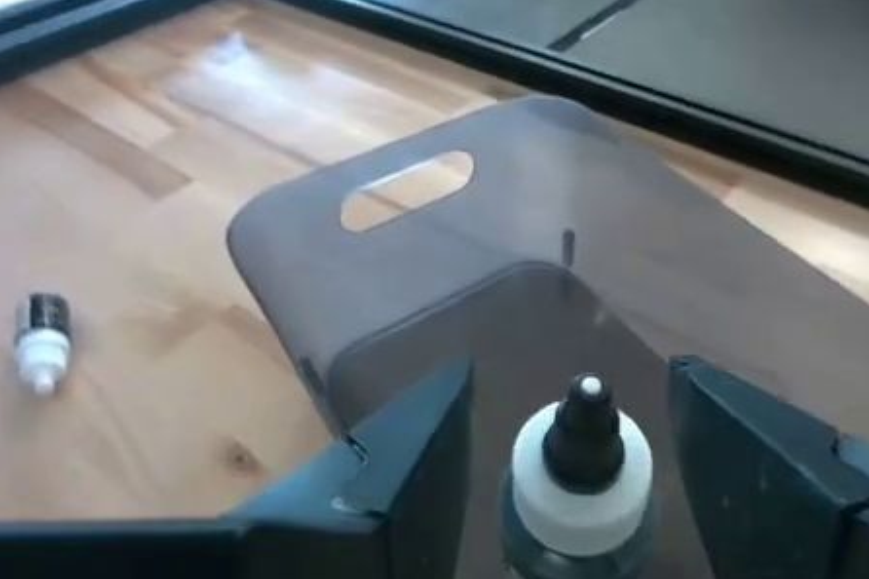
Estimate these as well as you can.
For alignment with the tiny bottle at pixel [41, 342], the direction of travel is left.
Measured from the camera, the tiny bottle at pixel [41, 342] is 0.253 meters away.
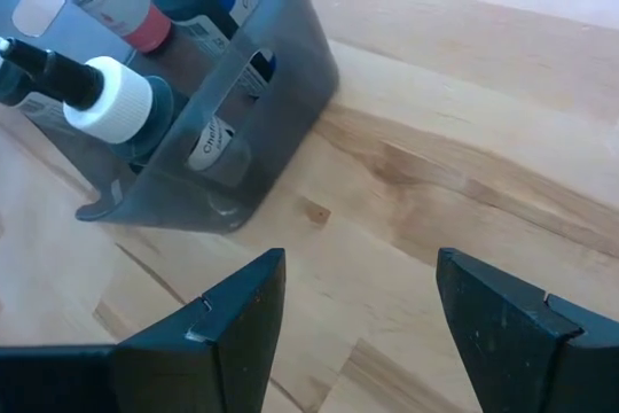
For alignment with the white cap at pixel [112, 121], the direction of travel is left.
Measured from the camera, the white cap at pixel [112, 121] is 0.145 meters away.
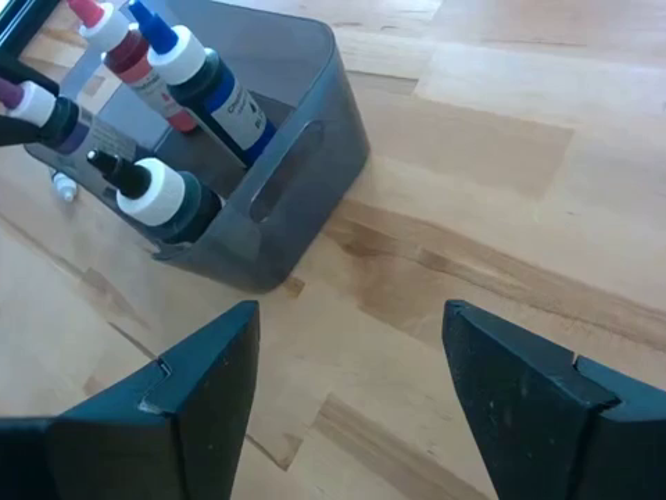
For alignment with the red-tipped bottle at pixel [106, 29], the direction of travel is left.
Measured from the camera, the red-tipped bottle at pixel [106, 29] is 0.268 meters away.
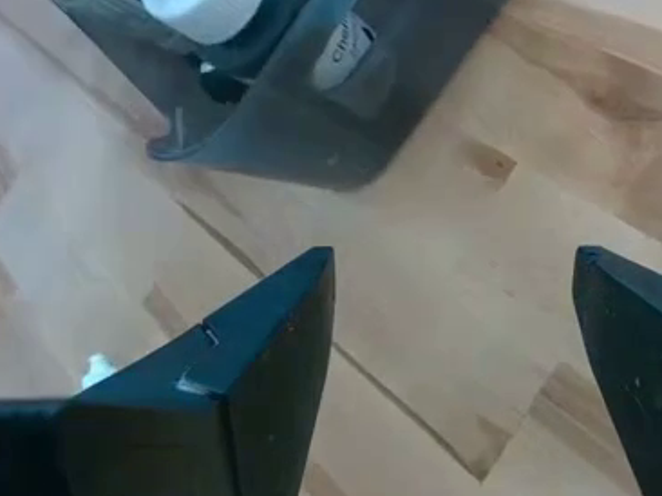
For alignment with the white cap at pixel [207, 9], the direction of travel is left.
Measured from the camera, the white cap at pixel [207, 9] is 0.147 meters away.
